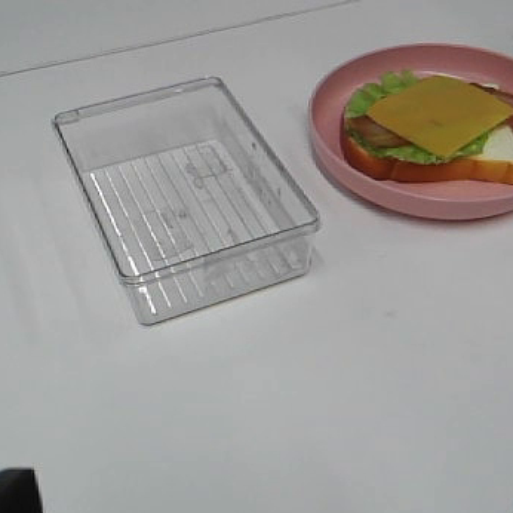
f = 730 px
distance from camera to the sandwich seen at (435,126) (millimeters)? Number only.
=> 557
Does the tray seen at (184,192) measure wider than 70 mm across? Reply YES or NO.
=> YES
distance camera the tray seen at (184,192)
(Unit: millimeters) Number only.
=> 560
